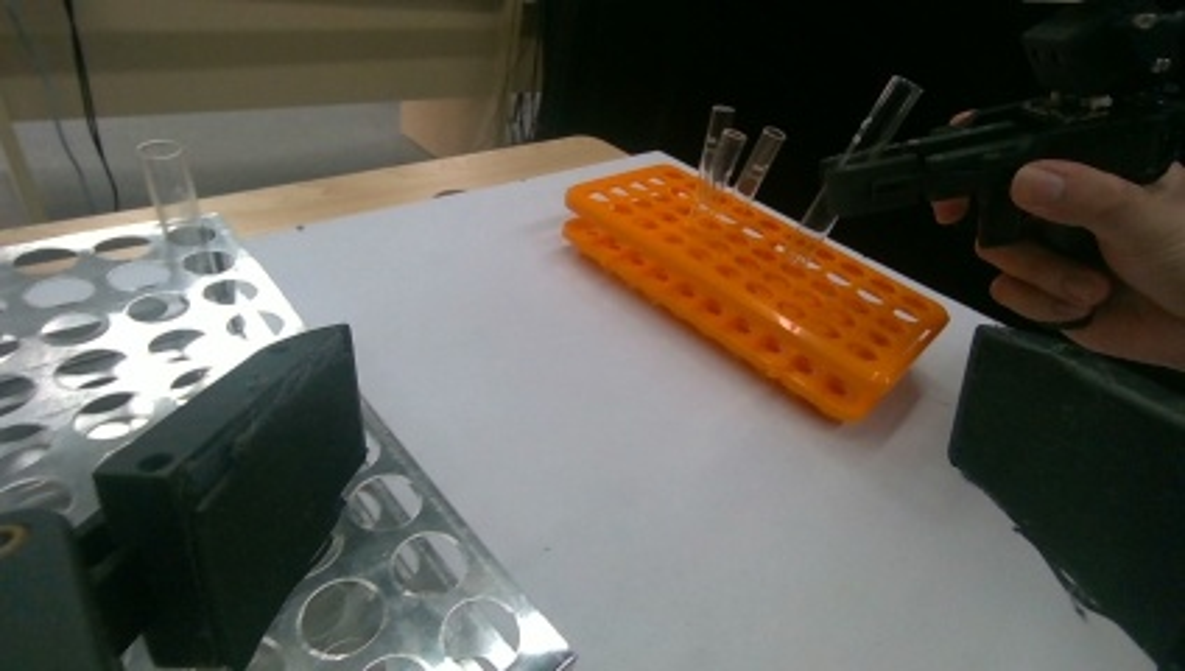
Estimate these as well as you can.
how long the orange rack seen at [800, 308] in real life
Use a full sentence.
End to end, the orange rack seen at [800, 308] spans about 242 millimetres.
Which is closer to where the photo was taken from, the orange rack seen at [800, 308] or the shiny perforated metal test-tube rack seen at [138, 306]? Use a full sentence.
Between the orange rack seen at [800, 308] and the shiny perforated metal test-tube rack seen at [138, 306], the one that comes first in depth is the shiny perforated metal test-tube rack.
